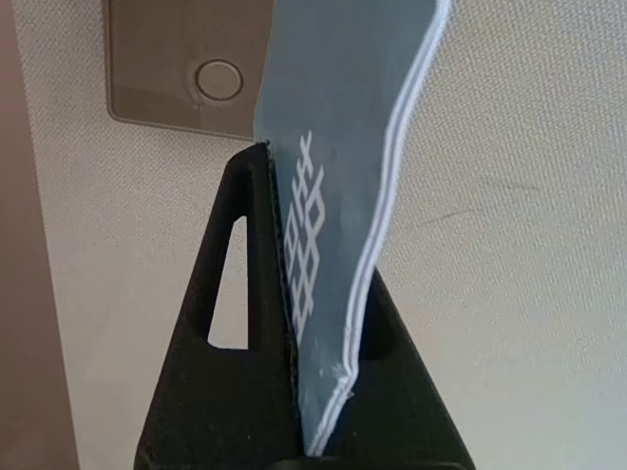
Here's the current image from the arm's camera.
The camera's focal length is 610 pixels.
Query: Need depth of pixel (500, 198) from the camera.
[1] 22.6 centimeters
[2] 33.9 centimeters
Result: [1] 22.6 centimeters
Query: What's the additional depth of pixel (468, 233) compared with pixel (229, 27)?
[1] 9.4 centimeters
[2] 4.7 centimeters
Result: [2] 4.7 centimeters
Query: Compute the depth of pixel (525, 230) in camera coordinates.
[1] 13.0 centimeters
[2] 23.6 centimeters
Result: [2] 23.6 centimeters
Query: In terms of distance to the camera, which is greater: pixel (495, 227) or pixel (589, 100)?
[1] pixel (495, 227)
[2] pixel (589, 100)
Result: [1] pixel (495, 227)
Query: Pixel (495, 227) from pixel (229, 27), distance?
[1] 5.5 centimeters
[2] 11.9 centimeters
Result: [2] 11.9 centimeters
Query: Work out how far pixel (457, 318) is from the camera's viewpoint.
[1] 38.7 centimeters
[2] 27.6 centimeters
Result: [2] 27.6 centimeters
